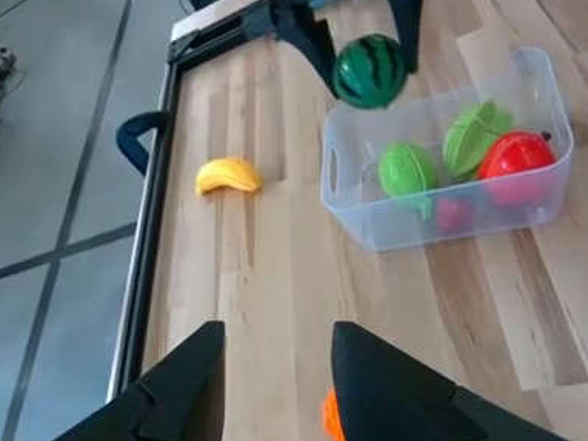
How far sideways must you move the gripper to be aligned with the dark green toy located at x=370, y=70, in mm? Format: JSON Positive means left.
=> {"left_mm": -92}
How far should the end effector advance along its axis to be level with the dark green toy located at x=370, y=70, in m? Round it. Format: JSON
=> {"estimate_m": 0.33}
